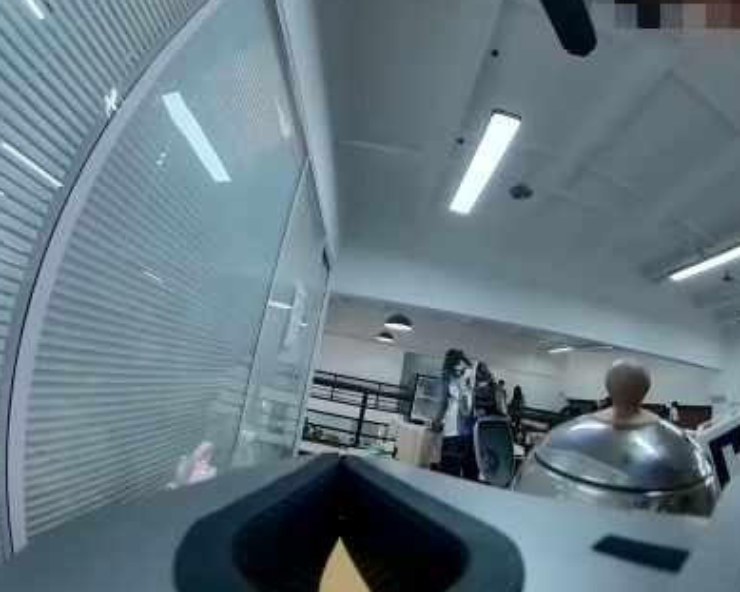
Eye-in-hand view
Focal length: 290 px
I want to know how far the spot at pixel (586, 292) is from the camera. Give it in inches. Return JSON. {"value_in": 149.8}
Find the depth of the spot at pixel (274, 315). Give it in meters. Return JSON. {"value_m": 1.539}
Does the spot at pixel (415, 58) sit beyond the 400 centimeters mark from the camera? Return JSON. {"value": false}
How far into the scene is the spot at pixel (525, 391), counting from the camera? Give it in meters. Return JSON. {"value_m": 5.047}
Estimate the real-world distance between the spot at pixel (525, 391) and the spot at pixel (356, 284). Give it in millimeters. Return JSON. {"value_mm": 3983}
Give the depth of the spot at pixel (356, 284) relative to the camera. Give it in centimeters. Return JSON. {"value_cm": 361.3}
